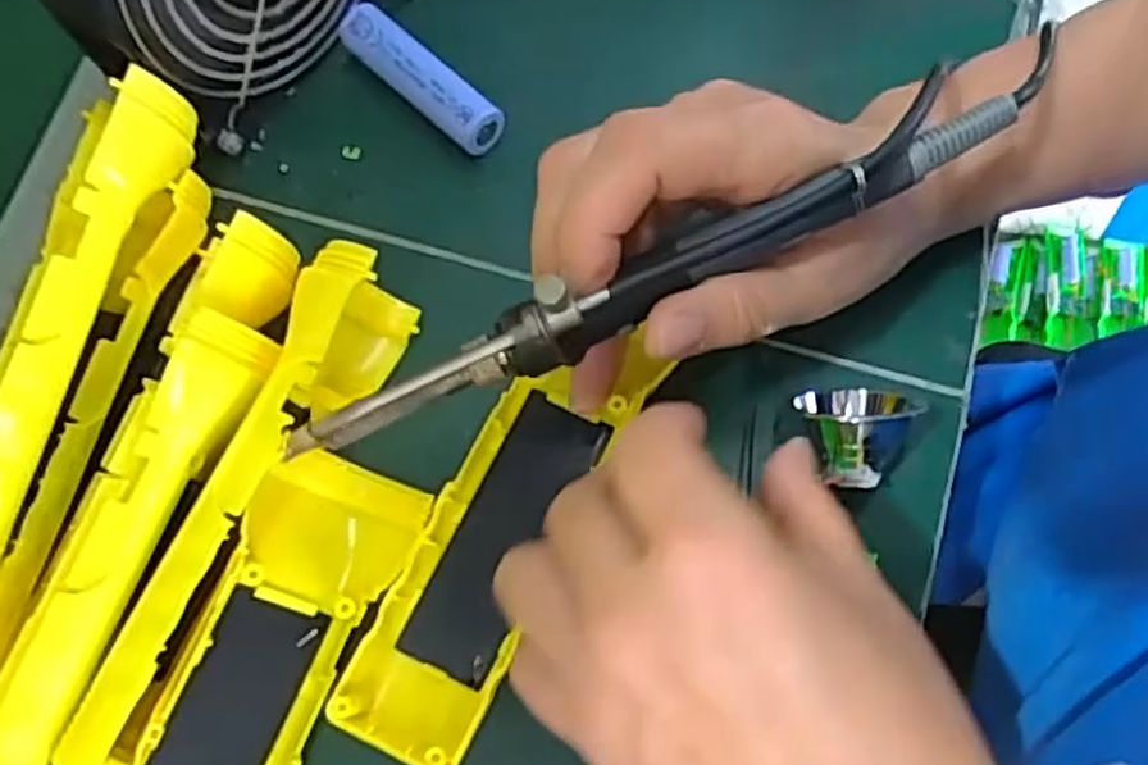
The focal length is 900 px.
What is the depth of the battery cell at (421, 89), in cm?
31.8
